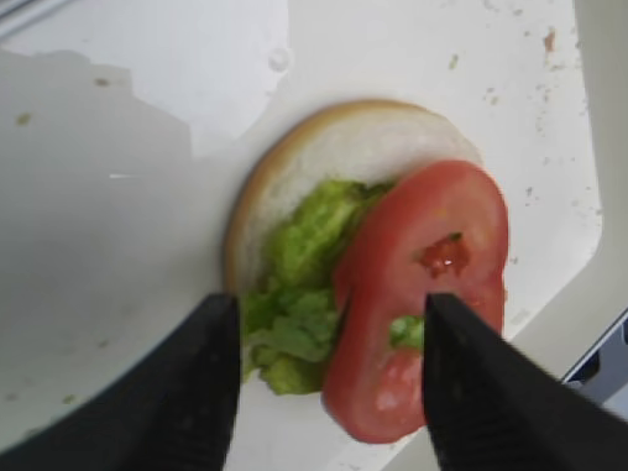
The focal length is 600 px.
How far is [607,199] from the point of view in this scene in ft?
0.879

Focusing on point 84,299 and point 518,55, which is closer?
point 84,299

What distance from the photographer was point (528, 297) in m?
0.267

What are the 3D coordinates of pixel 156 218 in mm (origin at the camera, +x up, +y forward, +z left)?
(4, 155, 40)

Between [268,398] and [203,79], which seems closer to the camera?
[203,79]

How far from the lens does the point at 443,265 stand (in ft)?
0.550

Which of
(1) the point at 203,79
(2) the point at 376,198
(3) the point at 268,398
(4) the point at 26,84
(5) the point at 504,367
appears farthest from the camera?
(3) the point at 268,398

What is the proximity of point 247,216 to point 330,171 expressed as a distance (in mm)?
25

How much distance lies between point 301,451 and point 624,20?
0.190 metres

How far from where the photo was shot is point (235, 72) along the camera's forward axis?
0.151m

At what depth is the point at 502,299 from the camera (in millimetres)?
193

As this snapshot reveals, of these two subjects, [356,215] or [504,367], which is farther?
[356,215]

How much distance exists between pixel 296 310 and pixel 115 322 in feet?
0.155

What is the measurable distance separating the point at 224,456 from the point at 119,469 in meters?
0.047

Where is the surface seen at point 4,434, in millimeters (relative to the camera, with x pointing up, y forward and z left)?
(-49, 156, 76)

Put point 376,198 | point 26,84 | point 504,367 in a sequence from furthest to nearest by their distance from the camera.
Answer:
point 376,198 > point 26,84 > point 504,367

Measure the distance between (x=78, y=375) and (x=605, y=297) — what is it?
224mm

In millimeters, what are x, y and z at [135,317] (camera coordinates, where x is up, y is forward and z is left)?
(-21, 163, 47)

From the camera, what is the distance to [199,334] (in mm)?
100

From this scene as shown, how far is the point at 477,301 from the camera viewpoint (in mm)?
179

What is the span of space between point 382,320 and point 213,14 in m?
0.088

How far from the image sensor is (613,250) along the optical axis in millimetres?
280

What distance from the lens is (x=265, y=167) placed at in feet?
0.522
